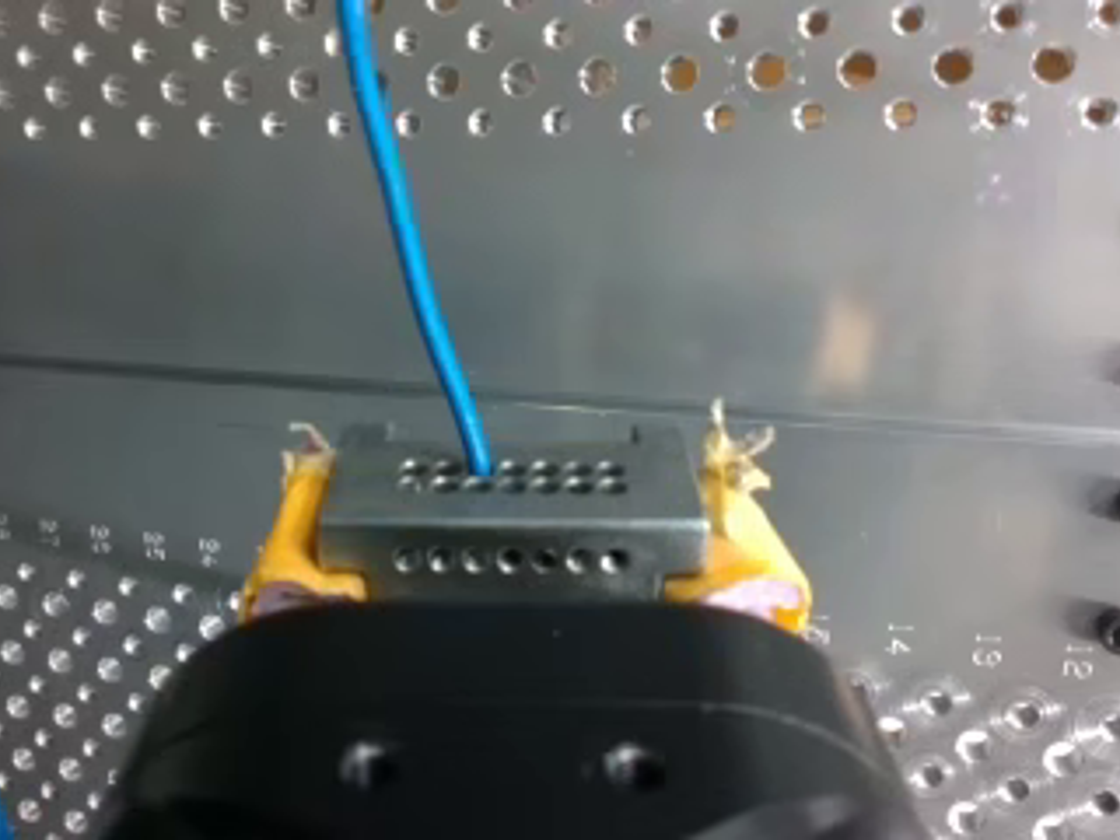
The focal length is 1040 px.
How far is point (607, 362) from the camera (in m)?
0.270
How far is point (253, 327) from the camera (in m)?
0.301
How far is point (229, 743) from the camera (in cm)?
7.4
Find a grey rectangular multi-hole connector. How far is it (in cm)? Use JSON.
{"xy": [579, 526], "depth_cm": 11.1}
